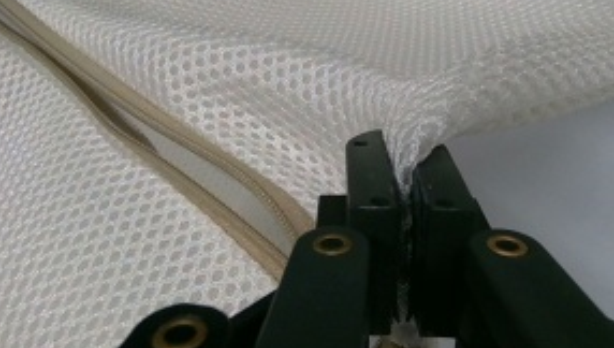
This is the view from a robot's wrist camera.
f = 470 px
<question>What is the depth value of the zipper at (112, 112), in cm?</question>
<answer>17.1 centimetres</answer>
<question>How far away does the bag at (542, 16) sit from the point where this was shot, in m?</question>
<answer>0.189 metres</answer>
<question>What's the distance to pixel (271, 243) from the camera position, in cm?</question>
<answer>12.6 centimetres</answer>
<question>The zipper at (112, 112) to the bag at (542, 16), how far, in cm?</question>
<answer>17.7 centimetres</answer>
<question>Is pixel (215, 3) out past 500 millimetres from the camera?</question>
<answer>Nope</answer>
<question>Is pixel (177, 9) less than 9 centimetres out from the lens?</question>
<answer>Nope</answer>
